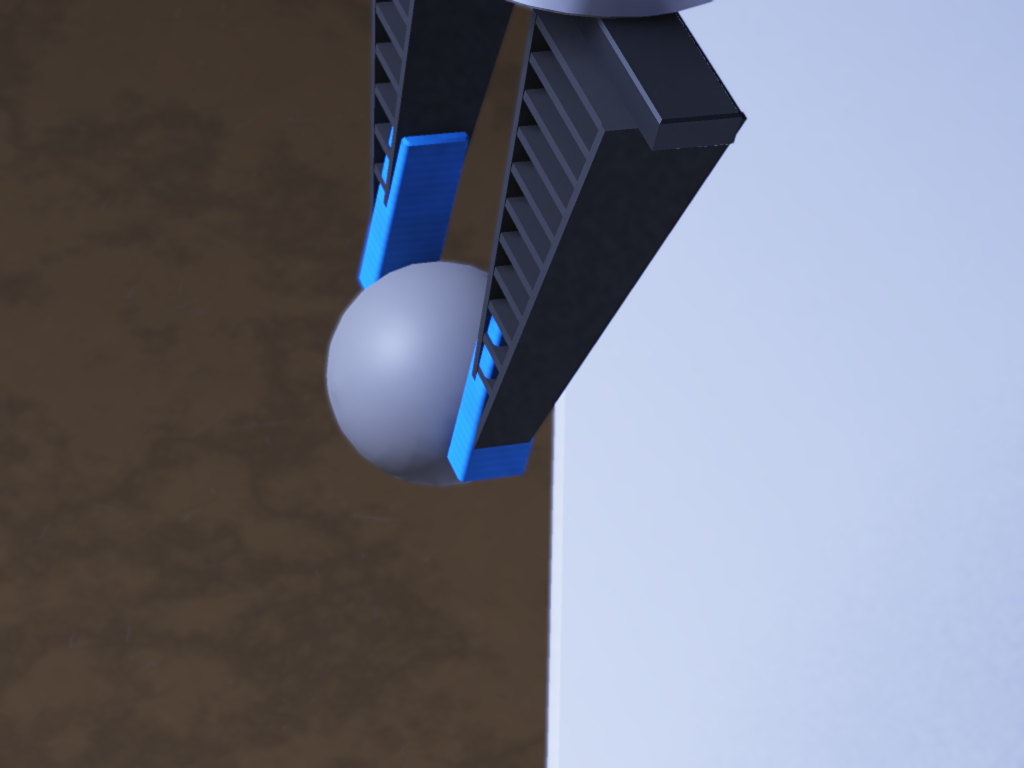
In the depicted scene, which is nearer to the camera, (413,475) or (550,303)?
(550,303)

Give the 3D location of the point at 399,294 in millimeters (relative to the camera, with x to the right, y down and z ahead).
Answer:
(-20, -16, 586)

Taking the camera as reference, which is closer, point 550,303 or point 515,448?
point 550,303

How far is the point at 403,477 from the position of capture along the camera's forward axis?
23.37 inches

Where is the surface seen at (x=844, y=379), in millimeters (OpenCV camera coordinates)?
(83, -1, 840)

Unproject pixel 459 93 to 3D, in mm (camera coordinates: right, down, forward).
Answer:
(-9, -50, 583)

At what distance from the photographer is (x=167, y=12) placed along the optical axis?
216.4 cm

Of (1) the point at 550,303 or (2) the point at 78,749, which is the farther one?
(2) the point at 78,749

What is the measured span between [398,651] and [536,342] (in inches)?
47.46

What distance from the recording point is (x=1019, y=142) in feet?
3.002

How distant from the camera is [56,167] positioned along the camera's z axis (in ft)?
6.695

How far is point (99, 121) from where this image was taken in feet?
6.811

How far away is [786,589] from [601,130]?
0.996 feet

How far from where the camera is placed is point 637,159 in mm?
506

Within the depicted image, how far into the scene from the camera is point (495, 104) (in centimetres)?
209.8

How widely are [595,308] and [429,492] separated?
4.242 ft

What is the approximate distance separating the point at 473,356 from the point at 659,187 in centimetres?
6.5

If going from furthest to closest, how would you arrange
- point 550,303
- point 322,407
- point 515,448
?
point 322,407, point 515,448, point 550,303

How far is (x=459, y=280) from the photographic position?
1.928ft

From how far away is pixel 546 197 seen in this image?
0.529 m

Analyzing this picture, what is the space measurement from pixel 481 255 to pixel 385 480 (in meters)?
0.202

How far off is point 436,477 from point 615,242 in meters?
0.081

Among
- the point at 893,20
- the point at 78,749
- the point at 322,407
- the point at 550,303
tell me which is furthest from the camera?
the point at 322,407
